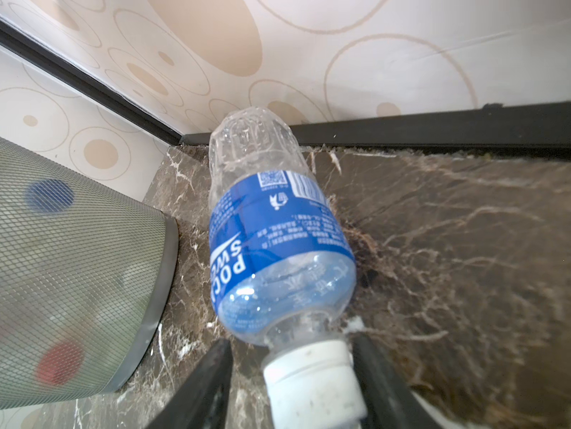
Q1. Is the point at column 519, row 18 farther from the camera than the point at column 108, row 114, or is it the other way around?
A1. the point at column 108, row 114

Q2. How long would a straight line from the point at column 539, row 65 to the point at column 285, row 75 be?
A2. 15.1 cm

Q3. Nearer to camera: the point at column 539, row 65, or the point at column 88, row 281?
A3. the point at column 539, row 65

Q4. Has the point at column 344, row 174 got more than 40 cm of space between it and the camera?
A4. nope

Q5. Give the depth of the point at column 37, row 275 relative to the camera.
A5. 19.2 cm

Q6. Please give distance of the point at column 344, row 174 from the point at column 37, row 275.
A6. 24.2 cm

